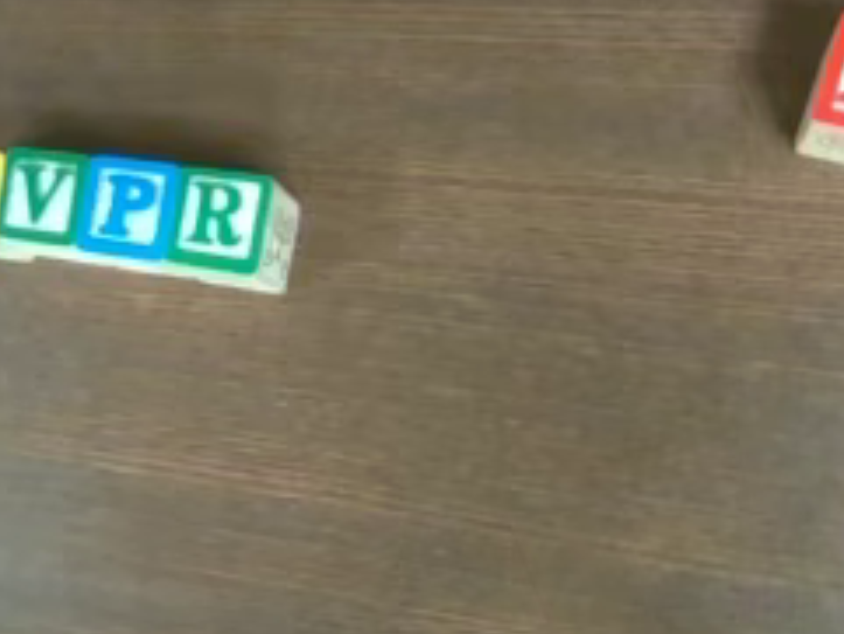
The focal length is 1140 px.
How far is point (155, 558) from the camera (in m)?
0.379
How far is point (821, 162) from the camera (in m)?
0.324
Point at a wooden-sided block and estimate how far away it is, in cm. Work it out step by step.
Position in the image: (236, 225)
Edges: (177, 218), (291, 238)
Apparent size = √((291 - 177)² + (238 - 218)²) = 116 px
Actual size ≈ 3.5 cm
Distance = focal length × actual size / apparent size = 1140 × 3.5 / 116 = 34.4 cm
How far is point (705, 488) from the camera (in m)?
0.331
